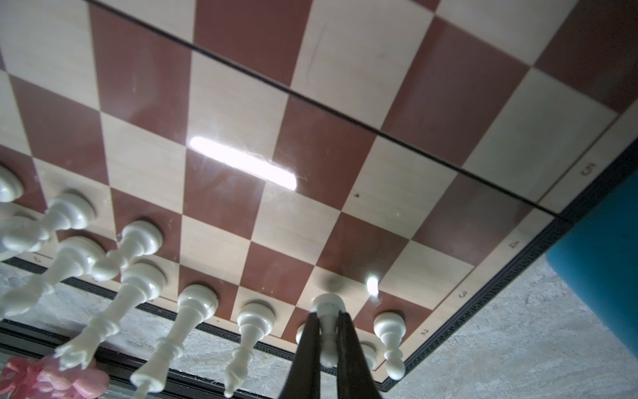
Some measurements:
Quick one: depth of the surface at (280,91)?
[A] 7 cm
[B] 13 cm
[C] 4 cm
[D] 2 cm
A
Say the depth of the surface at (123,119).
[A] 14 cm
[B] 23 cm
[C] 8 cm
C
Less than 3.2 cm between the lens and the surface at (557,136)?
[A] No
[B] Yes
A
how far away is the surface at (91,212) from the camera in this shot
[A] 5 cm
[B] 3 cm
[C] 10 cm
C
Where along the depth axis is the surface at (539,50), counting from the camera?
[A] 2 cm
[B] 6 cm
[C] 4 cm
B
Please tell me the depth of the surface at (223,344) as seen from the camera.
[A] 4 cm
[B] 2 cm
[C] 17 cm
[D] 8 cm
C
Estimate the camera's range to the surface at (217,65).
[A] 7 cm
[B] 11 cm
[C] 18 cm
A
what's the real distance the surface at (557,136) to the surface at (123,119)
[A] 29 cm
[B] 21 cm
[C] 10 cm
[D] 15 cm
D
